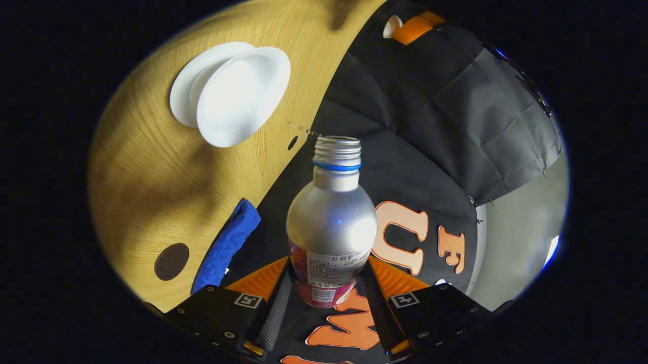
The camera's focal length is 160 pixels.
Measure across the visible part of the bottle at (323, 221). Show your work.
Actual size ≈ 5.5 cm
Endpoints: (286, 227), (375, 214)
Apparent size = √((375 − 286)² + (227 − 214)²) = 90 px
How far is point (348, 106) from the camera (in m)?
0.611
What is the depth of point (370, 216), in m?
0.091
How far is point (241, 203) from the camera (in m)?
0.275
